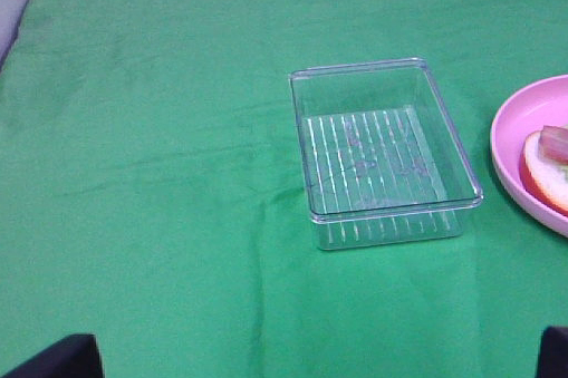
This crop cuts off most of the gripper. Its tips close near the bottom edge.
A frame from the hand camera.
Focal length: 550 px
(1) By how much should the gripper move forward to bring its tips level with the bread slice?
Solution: 34.2 centimetres
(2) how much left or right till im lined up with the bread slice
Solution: right: 19.1 centimetres
